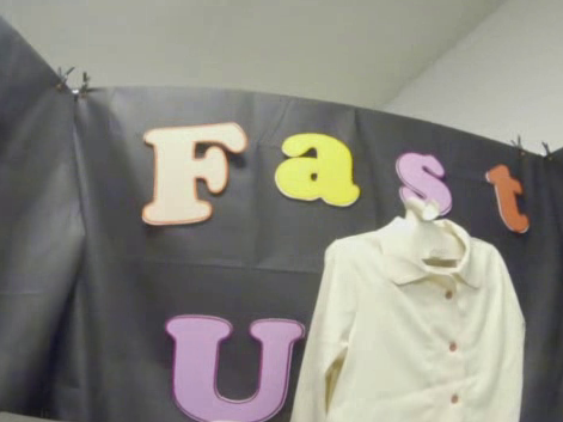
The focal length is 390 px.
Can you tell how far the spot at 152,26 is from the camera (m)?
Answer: about 2.158 m
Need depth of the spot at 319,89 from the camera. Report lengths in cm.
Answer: about 299.3 cm
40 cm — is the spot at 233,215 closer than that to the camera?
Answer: nope
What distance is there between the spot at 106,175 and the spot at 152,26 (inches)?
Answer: about 70.2 in
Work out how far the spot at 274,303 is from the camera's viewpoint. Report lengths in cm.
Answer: about 86.9 cm
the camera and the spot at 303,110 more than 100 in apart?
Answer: nope
